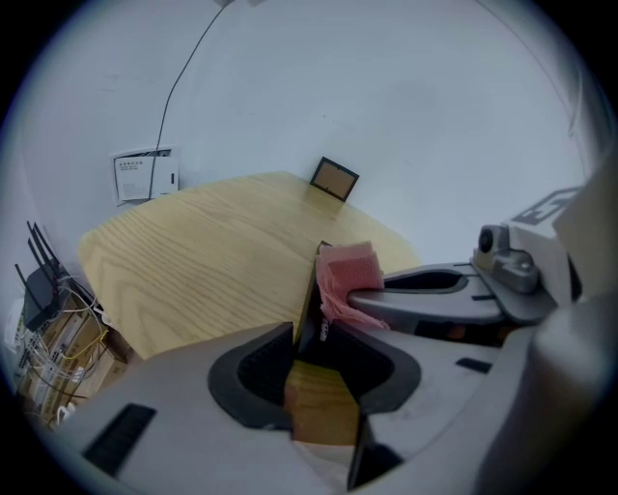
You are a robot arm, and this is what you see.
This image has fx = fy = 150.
How far would I have to move to get from the cloth near x=348, y=275 to the spot at x=312, y=144 in a straight line? (Unit: millimeters) Roughly is fine. Around 526 millimeters.
From the camera's point of view, which is nearer: the cloth near x=348, y=275 or the spot at x=312, y=144? That's the cloth near x=348, y=275.
Next, the distance between the spot at x=210, y=229 and the spot at x=294, y=245. (Unit: millimeters) Roughly is fine. 108 millimeters
The spot at x=195, y=309 is how far from the camera? (Unit: millimeters) Roughly is fine. Around 87 millimeters.
Tell me how far into the scene the spot at x=210, y=229 sits, measured from the camera. (Unit: millimeters) Roughly is fine. I'd say 151 millimeters.
